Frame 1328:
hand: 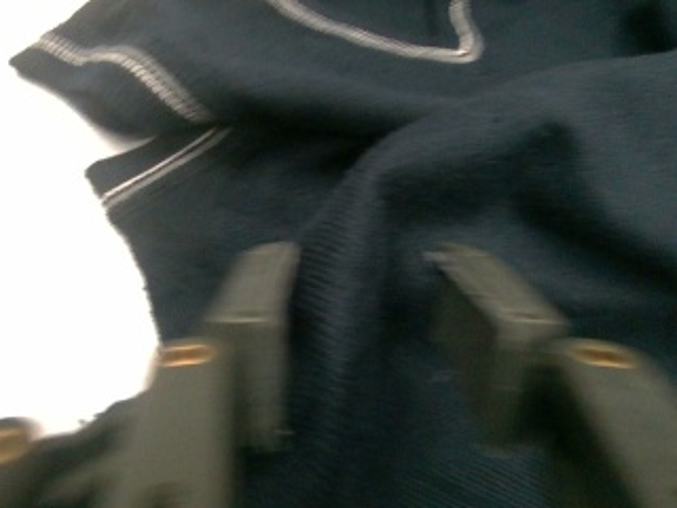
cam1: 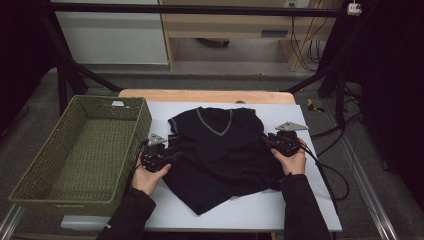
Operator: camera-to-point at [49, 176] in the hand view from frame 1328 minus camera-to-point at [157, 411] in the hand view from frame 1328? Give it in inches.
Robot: 4.5 in
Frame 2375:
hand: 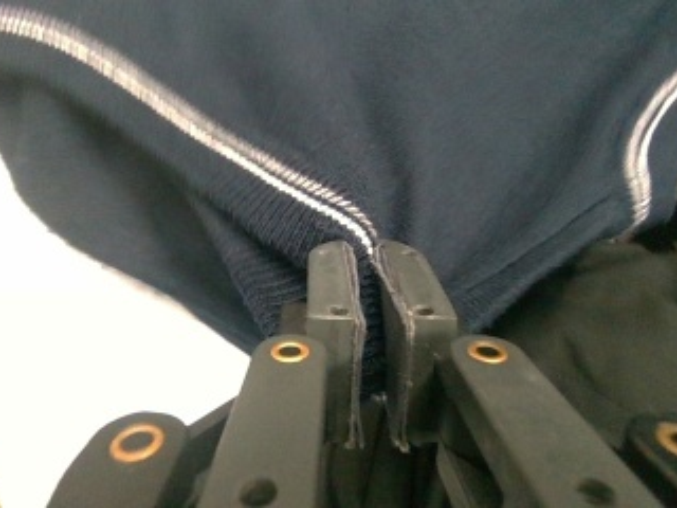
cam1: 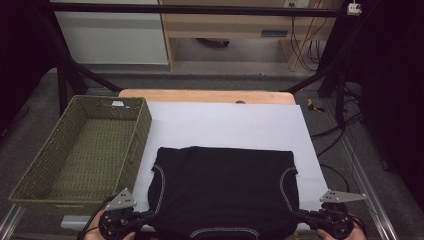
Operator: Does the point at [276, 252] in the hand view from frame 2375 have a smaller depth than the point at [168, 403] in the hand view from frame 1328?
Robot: no
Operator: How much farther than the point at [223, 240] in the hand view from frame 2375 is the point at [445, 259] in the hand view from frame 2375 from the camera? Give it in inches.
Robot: 0.9 in
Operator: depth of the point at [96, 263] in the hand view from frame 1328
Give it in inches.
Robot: 6.2 in
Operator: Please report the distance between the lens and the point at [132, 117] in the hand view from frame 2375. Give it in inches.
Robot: 5.0 in
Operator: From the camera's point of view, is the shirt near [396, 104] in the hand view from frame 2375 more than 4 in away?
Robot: yes
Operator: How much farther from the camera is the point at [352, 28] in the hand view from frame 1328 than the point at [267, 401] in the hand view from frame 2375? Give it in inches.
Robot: 7.1 in
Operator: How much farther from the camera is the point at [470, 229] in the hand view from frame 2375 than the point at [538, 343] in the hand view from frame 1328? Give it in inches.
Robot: 3.3 in
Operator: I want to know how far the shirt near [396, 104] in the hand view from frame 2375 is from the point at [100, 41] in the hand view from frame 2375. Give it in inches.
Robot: 3.8 in
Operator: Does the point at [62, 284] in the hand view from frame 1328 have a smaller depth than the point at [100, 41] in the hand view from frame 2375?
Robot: no
